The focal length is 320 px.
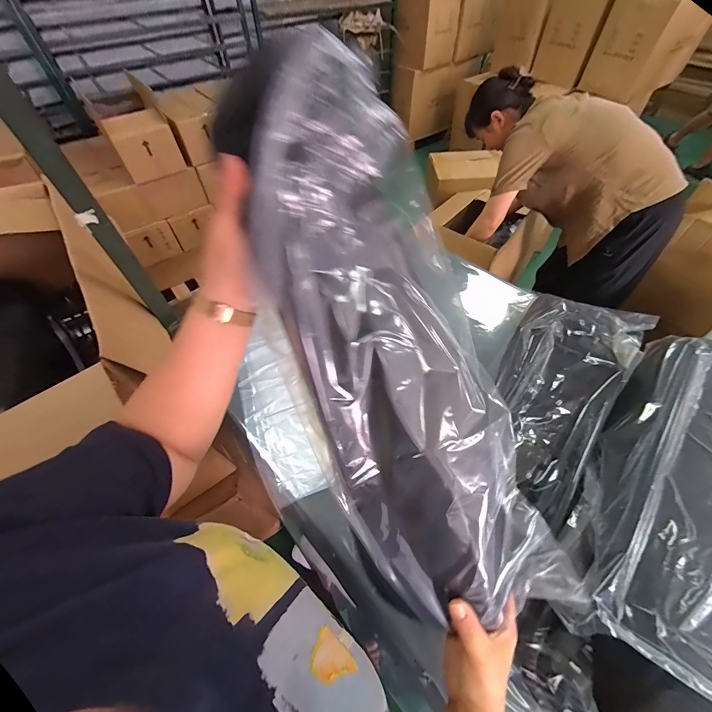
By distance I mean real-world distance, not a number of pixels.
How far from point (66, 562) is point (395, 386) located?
0.828ft

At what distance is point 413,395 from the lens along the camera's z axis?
0.297 metres

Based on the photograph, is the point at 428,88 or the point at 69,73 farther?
the point at 428,88

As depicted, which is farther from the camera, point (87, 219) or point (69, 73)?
point (69, 73)

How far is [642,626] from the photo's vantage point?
1.009 ft

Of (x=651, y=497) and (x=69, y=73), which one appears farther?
(x=69, y=73)

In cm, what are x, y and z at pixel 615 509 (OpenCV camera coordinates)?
(32.6, 19.3, 39.4)

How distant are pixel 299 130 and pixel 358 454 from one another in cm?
26.2

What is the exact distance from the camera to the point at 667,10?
1.487 m

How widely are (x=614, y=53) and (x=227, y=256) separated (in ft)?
8.275

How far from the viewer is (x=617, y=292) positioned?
1.106 meters

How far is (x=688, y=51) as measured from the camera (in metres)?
1.739

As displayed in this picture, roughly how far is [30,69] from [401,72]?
1897 millimetres

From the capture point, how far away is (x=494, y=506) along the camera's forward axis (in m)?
0.309

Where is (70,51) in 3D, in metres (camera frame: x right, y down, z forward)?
(-1.292, -1.377, 1.498)

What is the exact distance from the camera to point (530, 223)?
49.12 inches

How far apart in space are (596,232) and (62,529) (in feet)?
4.420

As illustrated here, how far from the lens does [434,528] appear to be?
0.315 m

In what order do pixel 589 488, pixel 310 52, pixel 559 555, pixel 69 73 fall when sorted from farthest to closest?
pixel 69 73 → pixel 589 488 → pixel 559 555 → pixel 310 52

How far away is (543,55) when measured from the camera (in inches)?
75.00

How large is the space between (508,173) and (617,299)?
59.7 cm

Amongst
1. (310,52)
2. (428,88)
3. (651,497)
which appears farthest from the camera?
(428,88)

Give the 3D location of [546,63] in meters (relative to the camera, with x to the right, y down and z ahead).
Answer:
(1.130, -1.724, 1.917)
